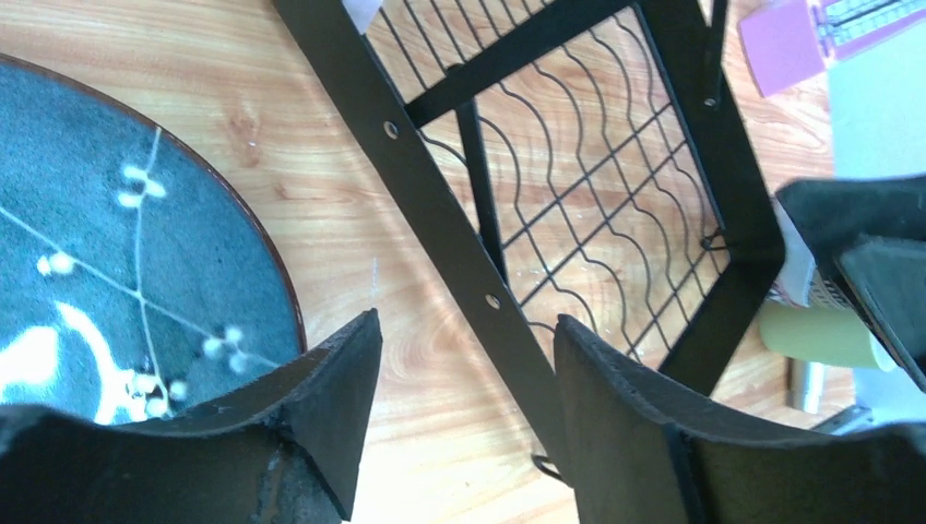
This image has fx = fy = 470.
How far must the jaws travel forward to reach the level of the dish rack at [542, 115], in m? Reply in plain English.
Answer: It's 0.223 meters.
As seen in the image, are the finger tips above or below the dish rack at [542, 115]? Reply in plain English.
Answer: In the image, the finger tips are below the dish rack at [542, 115].
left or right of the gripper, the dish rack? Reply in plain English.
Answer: right
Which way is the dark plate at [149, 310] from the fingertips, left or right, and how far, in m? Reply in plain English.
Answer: 0.115 meters to the left.
